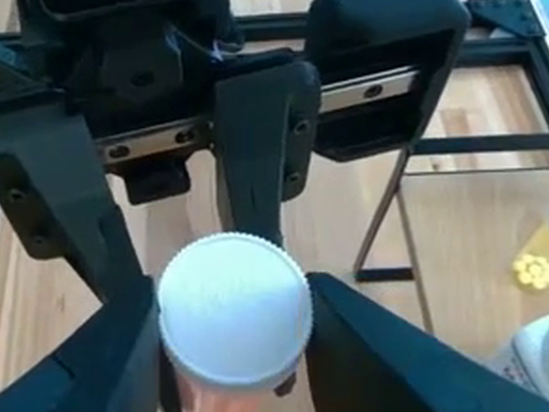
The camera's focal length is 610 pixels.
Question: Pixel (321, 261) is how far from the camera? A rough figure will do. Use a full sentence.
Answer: Along the camera's viewing axis, pixel (321, 261) is 0.53 m out.

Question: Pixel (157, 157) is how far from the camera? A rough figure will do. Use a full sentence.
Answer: Along the camera's viewing axis, pixel (157, 157) is 0.18 m out.

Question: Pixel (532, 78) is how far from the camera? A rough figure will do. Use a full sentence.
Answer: Along the camera's viewing axis, pixel (532, 78) is 0.64 m out.

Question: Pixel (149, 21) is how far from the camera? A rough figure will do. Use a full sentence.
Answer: Along the camera's viewing axis, pixel (149, 21) is 0.16 m out.

